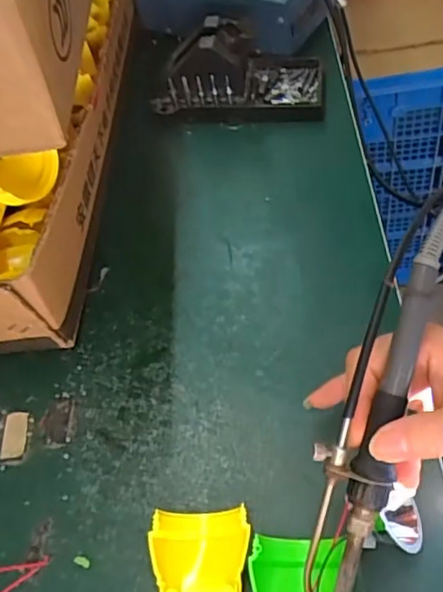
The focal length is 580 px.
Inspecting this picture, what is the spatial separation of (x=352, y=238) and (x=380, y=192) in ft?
1.993

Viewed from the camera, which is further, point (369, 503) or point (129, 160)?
point (129, 160)

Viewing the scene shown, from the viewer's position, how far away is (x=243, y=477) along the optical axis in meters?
0.352

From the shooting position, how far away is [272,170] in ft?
1.604

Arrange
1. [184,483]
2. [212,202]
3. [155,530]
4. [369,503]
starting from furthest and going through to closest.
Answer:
[212,202] → [184,483] → [155,530] → [369,503]

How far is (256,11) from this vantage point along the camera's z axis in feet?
1.690

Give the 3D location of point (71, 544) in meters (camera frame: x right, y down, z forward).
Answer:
(-0.085, 0.141, 0.347)

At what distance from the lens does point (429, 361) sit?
277 millimetres

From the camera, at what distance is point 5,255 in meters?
0.398

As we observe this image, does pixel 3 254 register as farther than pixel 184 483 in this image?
Yes

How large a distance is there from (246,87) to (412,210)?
63.3 cm

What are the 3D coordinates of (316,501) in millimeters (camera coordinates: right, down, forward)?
(55, 119, 338)

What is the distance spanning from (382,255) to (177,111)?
0.235 meters

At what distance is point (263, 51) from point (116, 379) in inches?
13.76

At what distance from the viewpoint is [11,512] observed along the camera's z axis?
362 mm

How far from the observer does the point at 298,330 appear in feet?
1.321

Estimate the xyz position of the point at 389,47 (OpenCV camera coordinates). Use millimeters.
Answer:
(256, -378, 849)

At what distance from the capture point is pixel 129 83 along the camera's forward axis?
551mm

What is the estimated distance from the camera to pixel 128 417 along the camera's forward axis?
385 millimetres

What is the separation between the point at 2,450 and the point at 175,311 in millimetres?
140

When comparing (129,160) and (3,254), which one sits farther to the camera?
(129,160)

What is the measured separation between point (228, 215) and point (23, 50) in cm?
24.9

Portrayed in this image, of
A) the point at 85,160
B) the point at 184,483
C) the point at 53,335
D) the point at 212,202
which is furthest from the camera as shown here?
the point at 212,202
